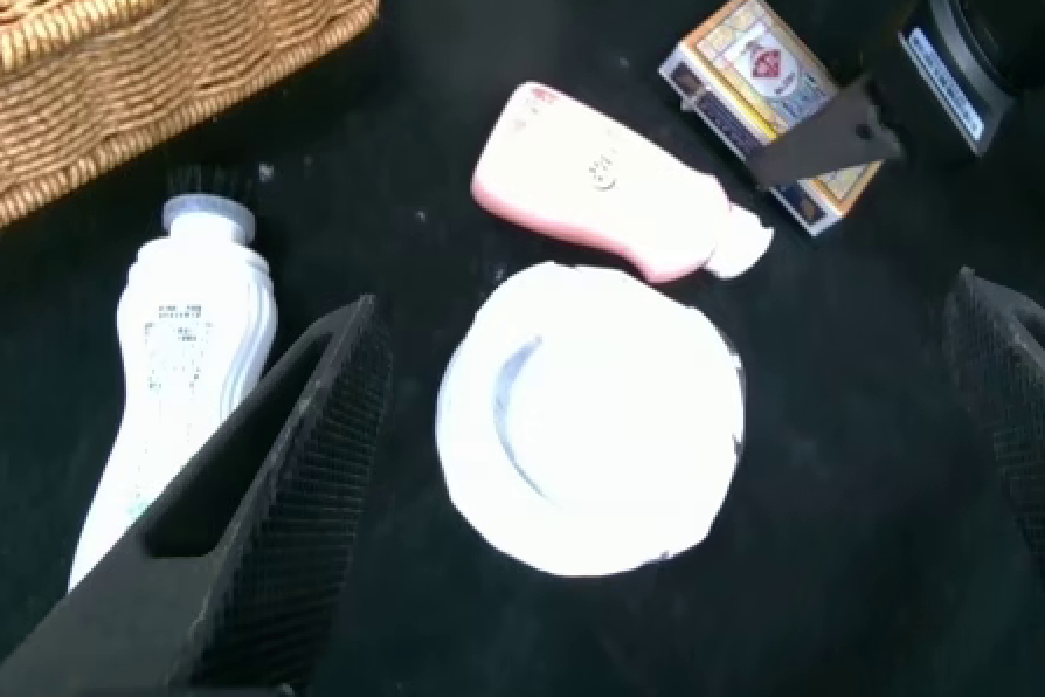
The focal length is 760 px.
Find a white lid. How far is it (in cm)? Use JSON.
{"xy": [590, 415], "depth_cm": 24.3}
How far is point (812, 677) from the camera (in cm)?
26.4
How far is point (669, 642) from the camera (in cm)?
25.4
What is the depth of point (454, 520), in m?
0.249
